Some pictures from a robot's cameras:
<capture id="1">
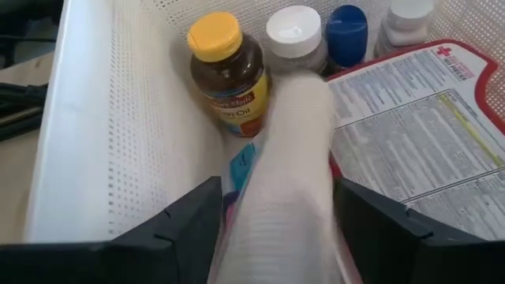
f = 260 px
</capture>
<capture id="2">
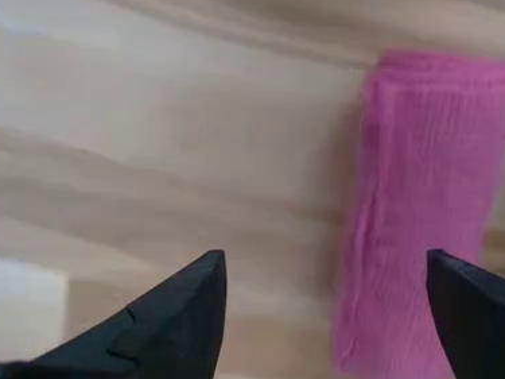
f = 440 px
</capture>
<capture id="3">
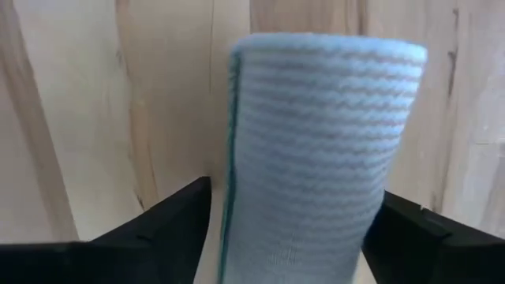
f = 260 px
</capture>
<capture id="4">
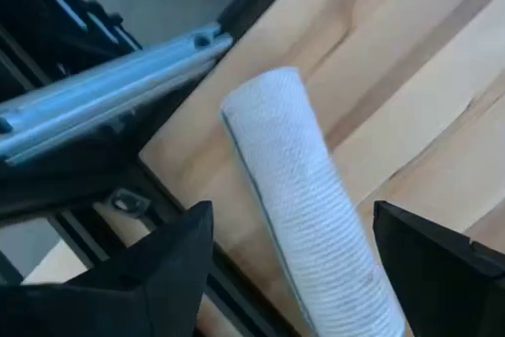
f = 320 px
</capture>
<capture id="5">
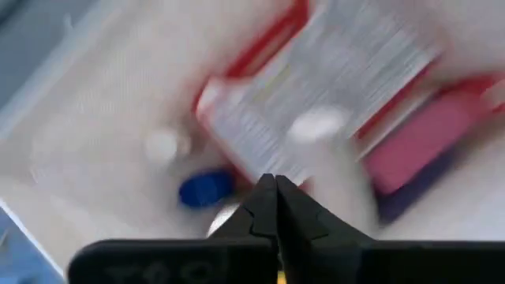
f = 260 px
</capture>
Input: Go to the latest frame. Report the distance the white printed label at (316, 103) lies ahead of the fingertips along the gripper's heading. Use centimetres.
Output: 18.3
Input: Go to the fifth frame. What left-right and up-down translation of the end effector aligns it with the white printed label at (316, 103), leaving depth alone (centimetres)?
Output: right by 5.8, then up by 0.2
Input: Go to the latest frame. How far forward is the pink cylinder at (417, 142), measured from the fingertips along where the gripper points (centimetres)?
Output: 15.7
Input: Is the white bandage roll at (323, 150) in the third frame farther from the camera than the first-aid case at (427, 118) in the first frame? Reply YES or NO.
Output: NO
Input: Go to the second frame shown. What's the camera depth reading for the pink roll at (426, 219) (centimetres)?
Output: 14.3
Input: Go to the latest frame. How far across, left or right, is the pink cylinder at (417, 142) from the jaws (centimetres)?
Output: right by 16.3
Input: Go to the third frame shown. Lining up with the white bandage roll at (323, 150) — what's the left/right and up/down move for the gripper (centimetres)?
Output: right by 0.6, then up by 3.1
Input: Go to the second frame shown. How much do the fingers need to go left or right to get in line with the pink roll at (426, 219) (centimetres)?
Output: right by 3.3
